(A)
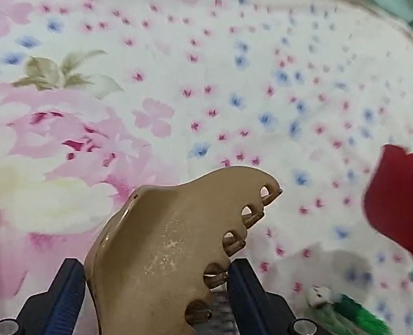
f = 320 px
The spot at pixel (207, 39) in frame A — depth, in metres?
Looks like 0.284 metres.

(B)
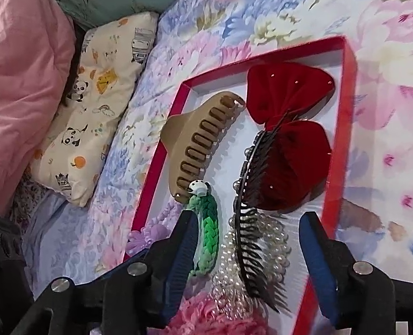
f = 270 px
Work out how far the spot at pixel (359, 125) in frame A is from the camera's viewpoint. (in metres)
About 0.288 metres from the camera.

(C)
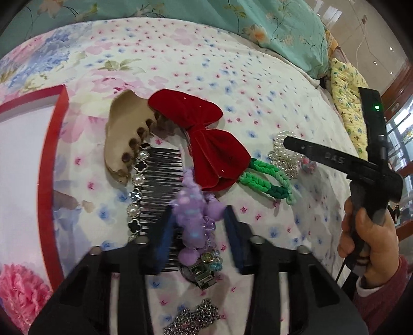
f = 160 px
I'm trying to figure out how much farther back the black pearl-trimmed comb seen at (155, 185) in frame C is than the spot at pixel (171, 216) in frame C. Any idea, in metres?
Estimated 0.028 metres.

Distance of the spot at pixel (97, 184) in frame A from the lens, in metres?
That's 0.180 metres.

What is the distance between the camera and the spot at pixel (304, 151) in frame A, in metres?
About 0.250 metres.

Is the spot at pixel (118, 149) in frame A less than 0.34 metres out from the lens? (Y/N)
Y.

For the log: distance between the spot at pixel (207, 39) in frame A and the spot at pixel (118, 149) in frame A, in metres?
Just about 0.149 metres.

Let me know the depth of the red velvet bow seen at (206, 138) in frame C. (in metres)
Approximately 0.155 metres.

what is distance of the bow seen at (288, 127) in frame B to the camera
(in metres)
I'd estimate 0.192 metres.

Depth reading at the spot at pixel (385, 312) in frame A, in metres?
It's 0.194 metres away.

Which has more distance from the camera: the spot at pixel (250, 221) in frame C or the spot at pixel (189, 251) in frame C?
I'd go with the spot at pixel (250, 221) in frame C.

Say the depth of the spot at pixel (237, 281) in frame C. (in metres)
0.128 metres from the camera.

